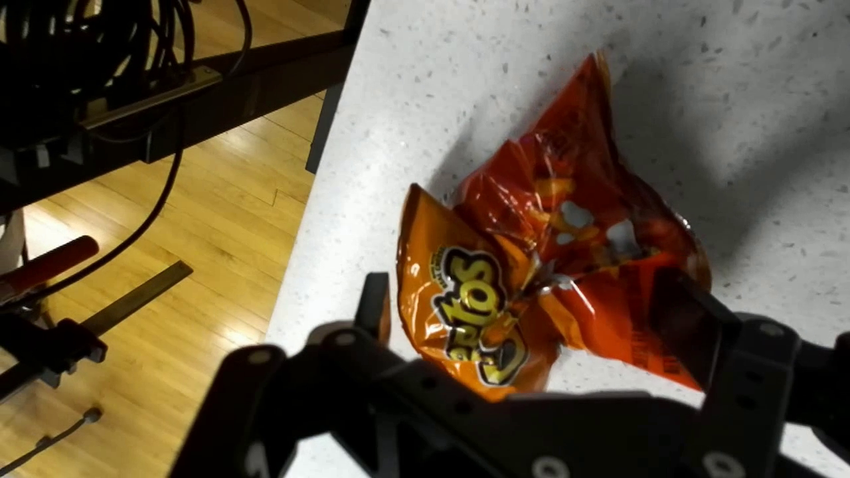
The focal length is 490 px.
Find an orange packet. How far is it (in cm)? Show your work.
Location: (544, 249)
Endpoints: (410, 342), (667, 207)
Size in pixels = sqrt((667 - 410)**2 + (342 - 207)**2) = 290 px
Actual size ~ 9.5 cm
Distance = focal length * actual size / size in pixels = 490 * 9.5 / 290 = 16.1 cm
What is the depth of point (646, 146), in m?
0.168
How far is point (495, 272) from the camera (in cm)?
15.9
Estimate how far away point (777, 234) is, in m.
0.169
